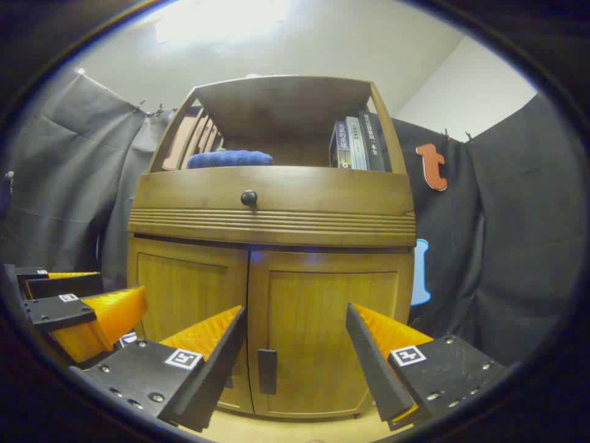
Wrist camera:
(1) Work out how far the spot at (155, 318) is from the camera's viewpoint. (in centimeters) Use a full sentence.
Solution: In camera coordinates, the spot at (155, 318) has a depth of 26.5 centimeters.
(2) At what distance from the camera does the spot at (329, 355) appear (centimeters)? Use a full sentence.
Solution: The camera is separated from the spot at (329, 355) by 24.5 centimeters.
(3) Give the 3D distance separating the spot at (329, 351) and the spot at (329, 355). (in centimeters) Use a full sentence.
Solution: As the crow flies, the spot at (329, 351) to the spot at (329, 355) is 1.0 centimeters.
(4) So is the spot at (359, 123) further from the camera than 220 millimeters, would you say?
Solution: yes
